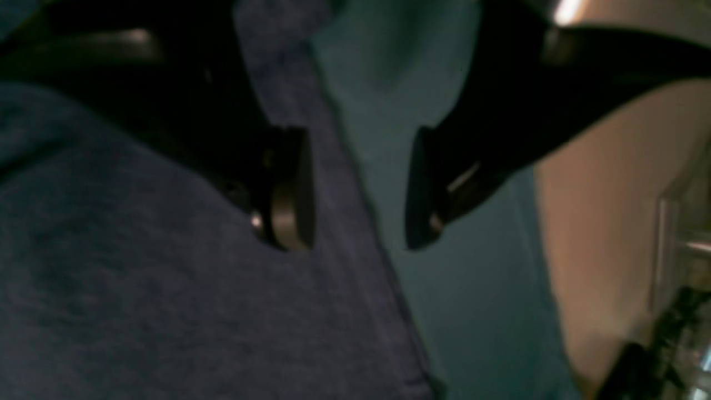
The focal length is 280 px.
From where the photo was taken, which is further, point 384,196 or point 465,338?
point 465,338

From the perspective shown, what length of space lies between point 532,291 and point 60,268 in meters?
0.398

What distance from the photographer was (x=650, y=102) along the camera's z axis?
0.391m

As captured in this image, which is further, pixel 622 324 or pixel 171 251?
pixel 622 324

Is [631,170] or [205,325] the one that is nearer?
[205,325]

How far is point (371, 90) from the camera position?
20.8cm

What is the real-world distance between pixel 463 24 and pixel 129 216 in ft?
0.859

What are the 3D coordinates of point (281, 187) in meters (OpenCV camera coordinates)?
(-0.021, -0.003, 0.081)

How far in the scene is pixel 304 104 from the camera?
0.612 ft

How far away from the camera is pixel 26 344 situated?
13.9 centimetres

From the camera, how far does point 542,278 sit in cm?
33.8

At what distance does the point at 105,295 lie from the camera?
0.506 feet

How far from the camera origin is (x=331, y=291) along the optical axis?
218mm

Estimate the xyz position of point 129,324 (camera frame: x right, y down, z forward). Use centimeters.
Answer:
(-12.1, 6.7, 16.1)

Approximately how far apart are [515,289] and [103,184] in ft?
1.184

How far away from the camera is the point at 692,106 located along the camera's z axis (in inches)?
18.32

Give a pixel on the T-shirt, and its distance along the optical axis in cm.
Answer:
[139,267], 16.0 cm

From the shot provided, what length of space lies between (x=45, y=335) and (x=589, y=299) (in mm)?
538
